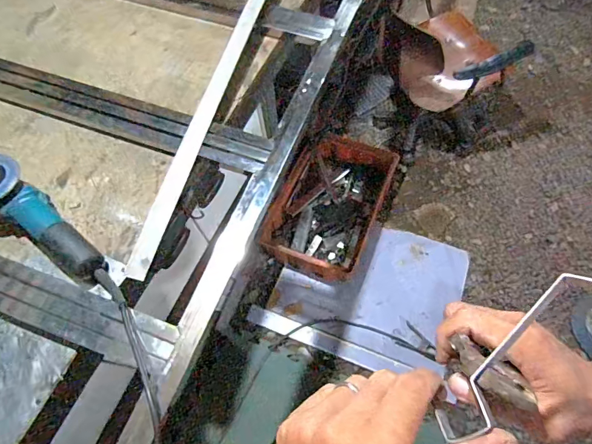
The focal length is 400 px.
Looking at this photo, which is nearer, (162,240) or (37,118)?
(162,240)

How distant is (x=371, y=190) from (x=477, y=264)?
0.497 m

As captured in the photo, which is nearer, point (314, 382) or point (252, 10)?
point (252, 10)

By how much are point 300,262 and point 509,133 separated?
3.599 ft

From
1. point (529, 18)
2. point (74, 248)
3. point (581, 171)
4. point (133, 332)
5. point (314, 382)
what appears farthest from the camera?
point (529, 18)

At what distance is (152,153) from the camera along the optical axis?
0.838 meters

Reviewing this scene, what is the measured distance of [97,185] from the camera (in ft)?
2.678

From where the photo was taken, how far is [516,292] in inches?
56.87

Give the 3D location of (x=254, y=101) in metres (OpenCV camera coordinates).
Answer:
(-0.109, -0.323, 1.049)

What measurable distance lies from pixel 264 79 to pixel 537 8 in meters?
1.862

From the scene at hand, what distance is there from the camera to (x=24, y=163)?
0.852 meters

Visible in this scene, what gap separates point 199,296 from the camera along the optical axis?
2.171 ft

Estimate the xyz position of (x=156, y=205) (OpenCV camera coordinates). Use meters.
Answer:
(-0.264, -0.032, 0.763)

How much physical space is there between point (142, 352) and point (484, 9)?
2366 mm

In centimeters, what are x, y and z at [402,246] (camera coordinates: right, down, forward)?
(41.6, 9.5, 152.8)

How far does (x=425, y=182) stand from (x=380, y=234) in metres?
0.328

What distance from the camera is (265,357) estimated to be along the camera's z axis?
1.413m

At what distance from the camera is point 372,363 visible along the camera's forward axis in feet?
4.489

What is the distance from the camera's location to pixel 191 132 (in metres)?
0.813

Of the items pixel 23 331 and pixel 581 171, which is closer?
pixel 23 331

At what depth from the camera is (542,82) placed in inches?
71.41

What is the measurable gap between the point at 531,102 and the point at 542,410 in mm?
1869

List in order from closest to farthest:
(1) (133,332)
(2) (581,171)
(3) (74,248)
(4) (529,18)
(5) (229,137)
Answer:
(1) (133,332), (3) (74,248), (5) (229,137), (2) (581,171), (4) (529,18)
